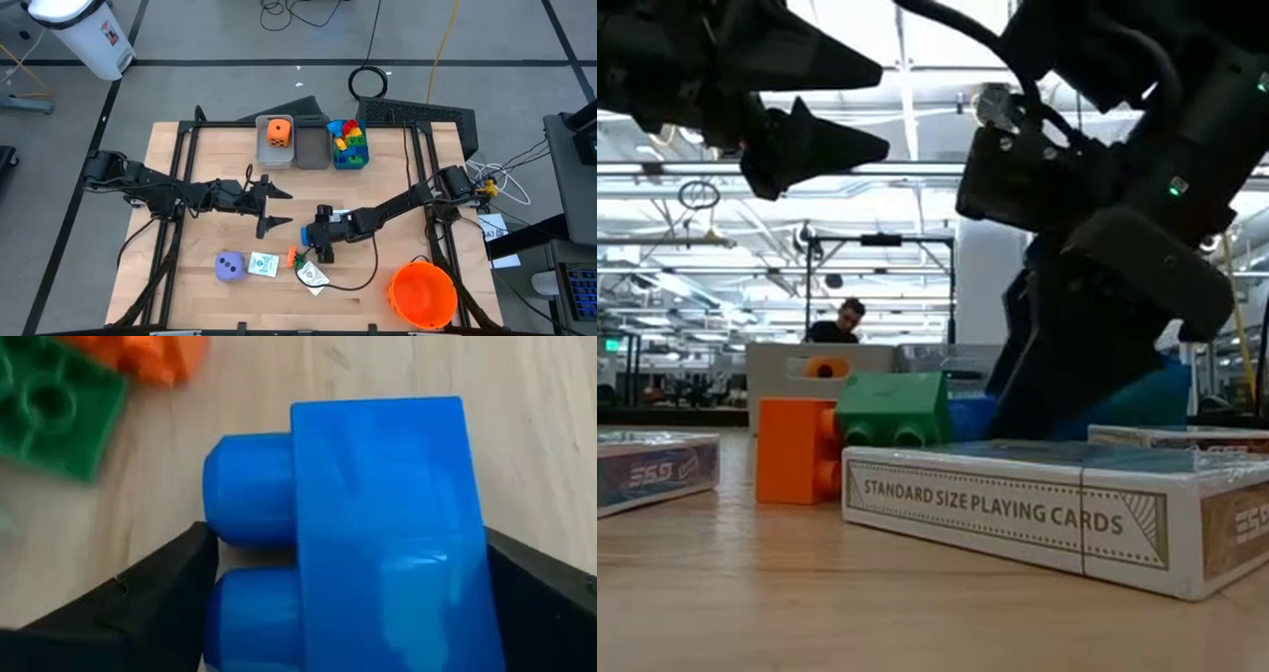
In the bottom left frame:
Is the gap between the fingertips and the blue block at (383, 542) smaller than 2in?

Yep

